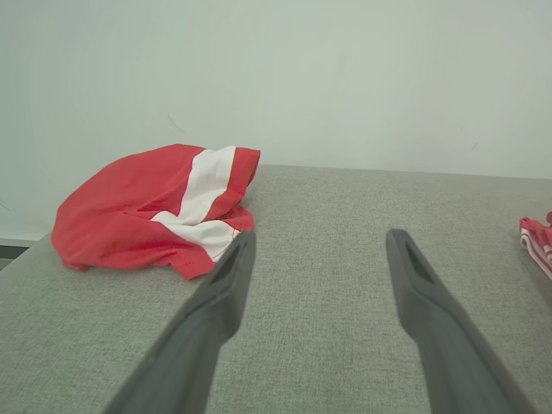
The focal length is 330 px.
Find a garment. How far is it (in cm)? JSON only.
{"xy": [153, 214], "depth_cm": 28.0}
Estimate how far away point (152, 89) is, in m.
0.591
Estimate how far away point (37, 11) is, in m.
0.533
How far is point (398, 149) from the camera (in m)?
0.631
